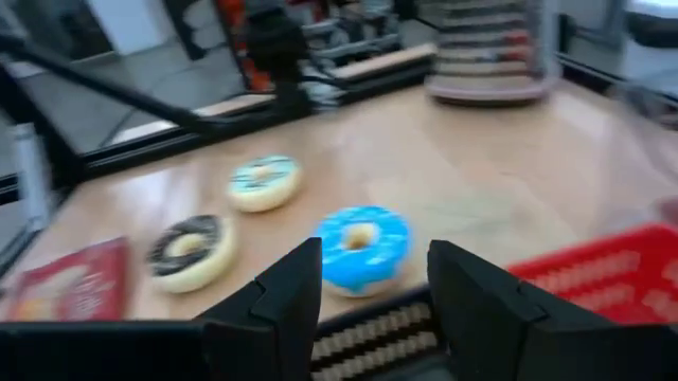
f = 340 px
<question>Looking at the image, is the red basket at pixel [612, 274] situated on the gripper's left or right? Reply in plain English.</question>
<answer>For the red basket at pixel [612, 274], it's right.</answer>
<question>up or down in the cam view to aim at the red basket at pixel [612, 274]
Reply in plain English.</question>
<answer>Move down in the image.</answer>
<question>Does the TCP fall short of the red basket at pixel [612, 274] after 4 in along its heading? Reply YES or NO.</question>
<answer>NO</answer>
